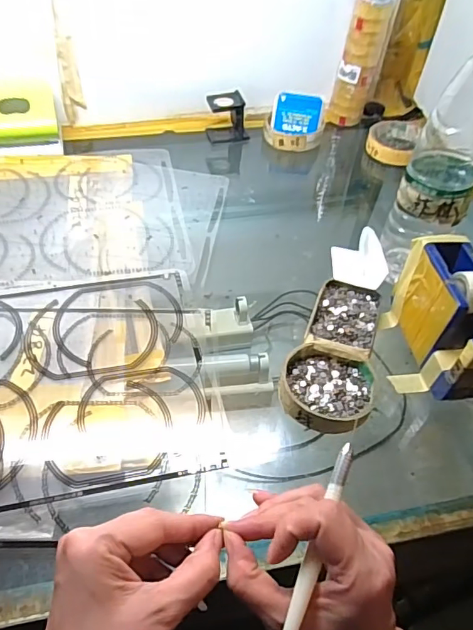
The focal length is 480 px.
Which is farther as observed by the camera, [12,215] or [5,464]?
[12,215]

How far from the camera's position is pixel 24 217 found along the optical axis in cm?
55.9

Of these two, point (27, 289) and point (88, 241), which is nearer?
point (27, 289)

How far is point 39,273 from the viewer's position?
0.495m

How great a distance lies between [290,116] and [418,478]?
0.513 meters

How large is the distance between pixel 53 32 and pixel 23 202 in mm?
224

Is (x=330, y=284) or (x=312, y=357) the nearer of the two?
(x=312, y=357)

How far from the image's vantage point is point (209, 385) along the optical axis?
39.7 cm

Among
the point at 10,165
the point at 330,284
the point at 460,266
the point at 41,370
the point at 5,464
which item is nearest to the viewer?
the point at 5,464

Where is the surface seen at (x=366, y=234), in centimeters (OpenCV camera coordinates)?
(13.8, -8.2, 54.5)

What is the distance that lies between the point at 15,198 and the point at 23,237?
7.7cm

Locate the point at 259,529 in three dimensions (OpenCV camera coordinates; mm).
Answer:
(13, 122, 257)

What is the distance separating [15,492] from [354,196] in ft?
2.735

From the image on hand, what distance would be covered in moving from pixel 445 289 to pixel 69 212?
0.404 meters

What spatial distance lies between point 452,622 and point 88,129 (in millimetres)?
1230

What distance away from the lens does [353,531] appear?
0.228m

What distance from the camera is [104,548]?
22.0cm

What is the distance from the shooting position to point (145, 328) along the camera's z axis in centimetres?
45.0

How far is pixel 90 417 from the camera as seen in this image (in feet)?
1.216

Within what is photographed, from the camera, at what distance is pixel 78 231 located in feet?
1.777

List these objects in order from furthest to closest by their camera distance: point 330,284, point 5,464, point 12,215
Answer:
point 12,215 → point 330,284 → point 5,464

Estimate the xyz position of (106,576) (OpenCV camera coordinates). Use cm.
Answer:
(-6.4, 12.8, 21.5)

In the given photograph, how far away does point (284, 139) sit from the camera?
71.7 centimetres
